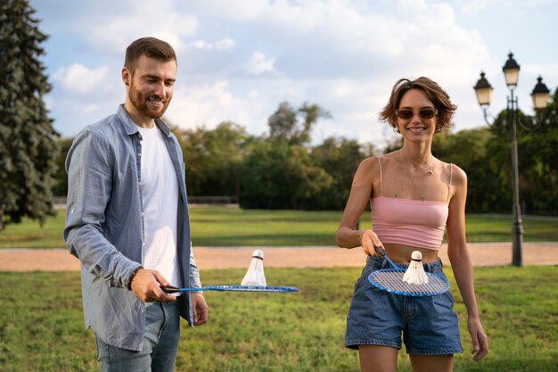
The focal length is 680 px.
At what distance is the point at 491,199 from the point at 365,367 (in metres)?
47.9

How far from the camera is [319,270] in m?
14.0

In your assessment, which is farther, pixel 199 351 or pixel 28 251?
pixel 28 251

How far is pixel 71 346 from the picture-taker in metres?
7.37

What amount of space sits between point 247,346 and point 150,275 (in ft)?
16.6

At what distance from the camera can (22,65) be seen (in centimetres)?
2553

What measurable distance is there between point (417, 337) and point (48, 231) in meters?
29.5

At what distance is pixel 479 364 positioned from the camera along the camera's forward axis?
21.9 feet

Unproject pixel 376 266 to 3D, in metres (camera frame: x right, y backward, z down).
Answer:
(0.43, -2.99, 0.35)

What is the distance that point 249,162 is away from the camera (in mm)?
71312

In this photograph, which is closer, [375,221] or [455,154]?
[375,221]

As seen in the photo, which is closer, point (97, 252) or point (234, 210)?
point (97, 252)

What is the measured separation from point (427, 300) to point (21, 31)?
25591 millimetres

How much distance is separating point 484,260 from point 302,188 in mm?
47164

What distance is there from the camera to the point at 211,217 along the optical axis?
4544 centimetres

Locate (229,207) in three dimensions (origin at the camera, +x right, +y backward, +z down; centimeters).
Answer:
(-488, -6744, 211)

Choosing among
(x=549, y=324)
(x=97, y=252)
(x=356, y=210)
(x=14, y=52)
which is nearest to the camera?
(x=97, y=252)

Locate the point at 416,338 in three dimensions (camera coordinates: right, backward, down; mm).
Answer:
(600, -2975, 664)

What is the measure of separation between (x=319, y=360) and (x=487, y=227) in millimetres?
26352

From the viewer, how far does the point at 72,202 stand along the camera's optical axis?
263 cm

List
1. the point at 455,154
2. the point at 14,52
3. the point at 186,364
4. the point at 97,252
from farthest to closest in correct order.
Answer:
the point at 455,154, the point at 14,52, the point at 186,364, the point at 97,252

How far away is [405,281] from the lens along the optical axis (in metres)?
2.78

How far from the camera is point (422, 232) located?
304cm
